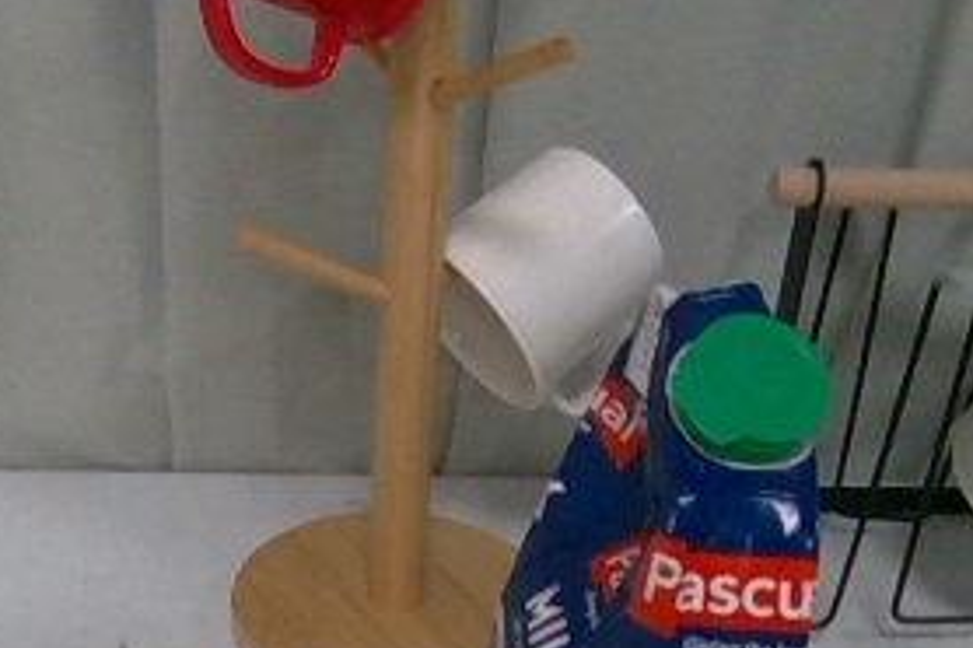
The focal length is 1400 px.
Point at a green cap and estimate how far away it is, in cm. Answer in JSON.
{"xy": [750, 387], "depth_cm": 27.9}
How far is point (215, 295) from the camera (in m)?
0.56
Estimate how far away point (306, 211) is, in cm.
54.1
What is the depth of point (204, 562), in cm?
58.2
